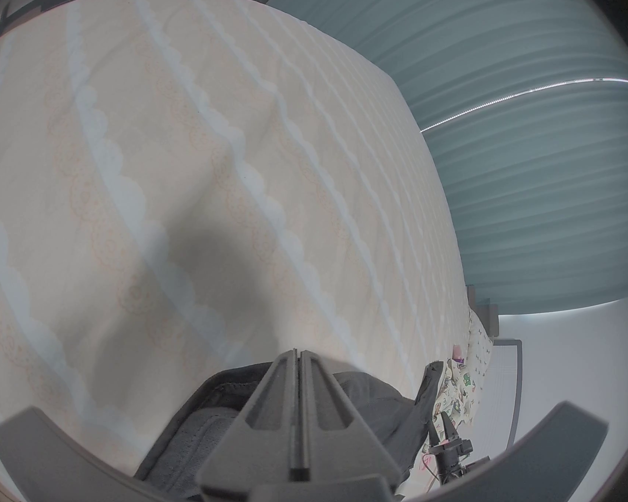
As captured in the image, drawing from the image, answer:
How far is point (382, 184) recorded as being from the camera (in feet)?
0.917

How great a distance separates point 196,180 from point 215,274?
0.057 m

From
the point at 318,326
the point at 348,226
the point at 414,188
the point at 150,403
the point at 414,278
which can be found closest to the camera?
the point at 150,403

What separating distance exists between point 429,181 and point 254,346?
29.37 inches

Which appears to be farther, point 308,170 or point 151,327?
point 308,170

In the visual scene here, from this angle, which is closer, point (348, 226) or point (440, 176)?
point (348, 226)

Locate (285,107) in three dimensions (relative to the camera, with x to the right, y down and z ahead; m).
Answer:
(-0.026, -0.142, 0.163)

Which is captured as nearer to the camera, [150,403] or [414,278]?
[150,403]

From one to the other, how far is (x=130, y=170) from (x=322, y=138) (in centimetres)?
18.2

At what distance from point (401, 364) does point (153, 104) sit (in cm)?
39.8

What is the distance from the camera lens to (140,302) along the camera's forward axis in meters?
0.069

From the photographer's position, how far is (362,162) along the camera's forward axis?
24.8 centimetres

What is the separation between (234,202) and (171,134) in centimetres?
6.0

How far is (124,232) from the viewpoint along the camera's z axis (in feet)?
0.221

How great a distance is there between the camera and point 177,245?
0.086 meters

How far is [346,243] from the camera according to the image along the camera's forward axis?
0.188 metres

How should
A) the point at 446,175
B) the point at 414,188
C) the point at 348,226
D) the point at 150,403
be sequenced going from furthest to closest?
the point at 446,175 → the point at 414,188 → the point at 348,226 → the point at 150,403

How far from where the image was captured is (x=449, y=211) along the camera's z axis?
0.928 m

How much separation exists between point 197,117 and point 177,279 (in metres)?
0.108

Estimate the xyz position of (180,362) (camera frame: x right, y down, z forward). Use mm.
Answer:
(-69, 58, 77)

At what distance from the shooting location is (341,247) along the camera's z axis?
0.595 ft

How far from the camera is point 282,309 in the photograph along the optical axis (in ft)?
0.418

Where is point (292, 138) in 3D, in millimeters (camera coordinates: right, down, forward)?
(-18, -103, 161)
